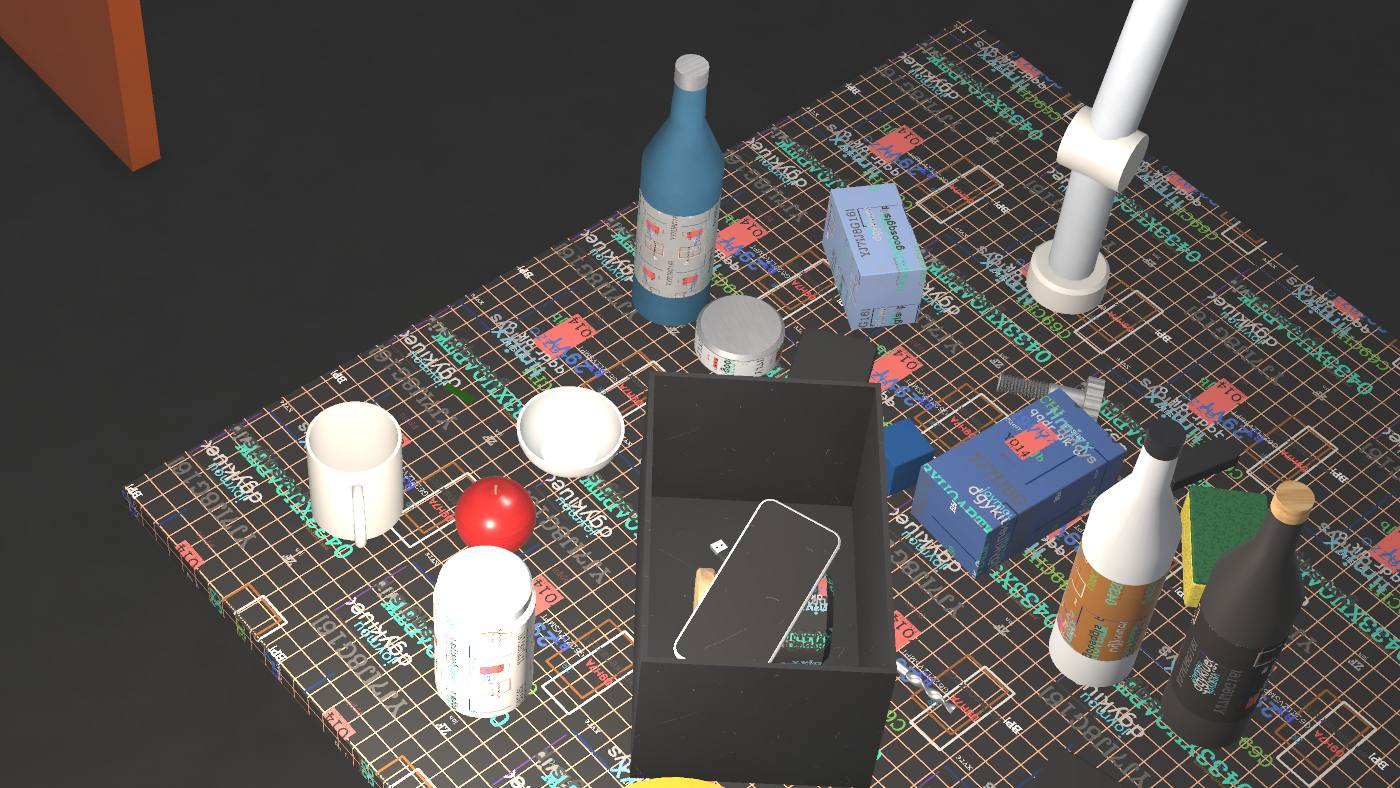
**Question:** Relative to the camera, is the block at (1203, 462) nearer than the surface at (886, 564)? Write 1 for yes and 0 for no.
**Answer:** 0

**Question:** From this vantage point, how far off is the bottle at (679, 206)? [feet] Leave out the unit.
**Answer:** 7.2

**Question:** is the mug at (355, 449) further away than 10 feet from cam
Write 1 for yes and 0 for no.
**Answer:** 0

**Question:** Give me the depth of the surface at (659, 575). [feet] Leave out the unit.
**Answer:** 7.0

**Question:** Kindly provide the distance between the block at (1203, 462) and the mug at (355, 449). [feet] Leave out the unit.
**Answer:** 2.6

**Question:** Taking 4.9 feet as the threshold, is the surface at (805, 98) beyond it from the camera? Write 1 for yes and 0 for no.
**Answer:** 1

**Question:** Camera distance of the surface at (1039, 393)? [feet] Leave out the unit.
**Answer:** 7.4

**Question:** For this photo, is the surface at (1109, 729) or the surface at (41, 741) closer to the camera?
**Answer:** surface at (1109, 729)

